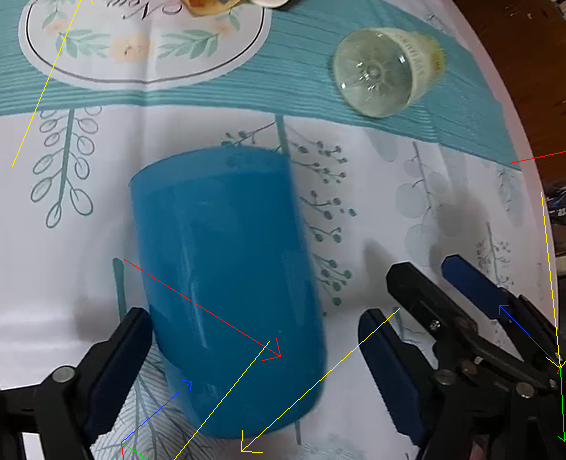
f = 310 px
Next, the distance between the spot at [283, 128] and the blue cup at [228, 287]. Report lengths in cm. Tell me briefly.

That's roughly 12.6cm.

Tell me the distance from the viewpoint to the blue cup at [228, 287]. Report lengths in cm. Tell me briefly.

That's 9.4cm.

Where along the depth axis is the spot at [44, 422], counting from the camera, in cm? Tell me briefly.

Roughly 4.3cm.

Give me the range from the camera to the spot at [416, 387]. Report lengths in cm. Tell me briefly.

Estimated at 7.0cm.

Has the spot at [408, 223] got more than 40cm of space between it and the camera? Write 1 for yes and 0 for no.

0

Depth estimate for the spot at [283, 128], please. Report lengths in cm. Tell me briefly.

18.8cm, roughly.

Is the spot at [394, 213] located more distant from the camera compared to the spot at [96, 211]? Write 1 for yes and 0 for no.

1

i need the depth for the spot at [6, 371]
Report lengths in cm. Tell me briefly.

It's roughly 9.2cm from the lens.

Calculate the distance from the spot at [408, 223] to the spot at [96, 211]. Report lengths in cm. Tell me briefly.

My estimate is 20.2cm.

